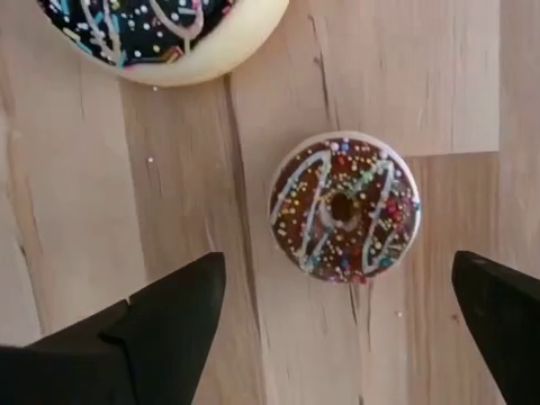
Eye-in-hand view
[request] If the image were flipped so that left becomes right, which side of the small brown sprinkled donut at (344, 207) would the larger dark-iced donut at (163, 33) be on, left or right?
[reply] right
[request] With y pointing up, when moving the mouse from the larger dark-iced donut at (163, 33) to the small brown sprinkled donut at (344, 207), is the vertical offset positive or negative?
[reply] negative
[request] Which is safer from a crop that removes the bottom part of the photo, the larger dark-iced donut at (163, 33) or the small brown sprinkled donut at (344, 207)?
[reply] the larger dark-iced donut
[request] If a vertical line is drawn on the image halfway between the small brown sprinkled donut at (344, 207) and the larger dark-iced donut at (163, 33), is the small brown sprinkled donut at (344, 207) to its right or left?
[reply] right
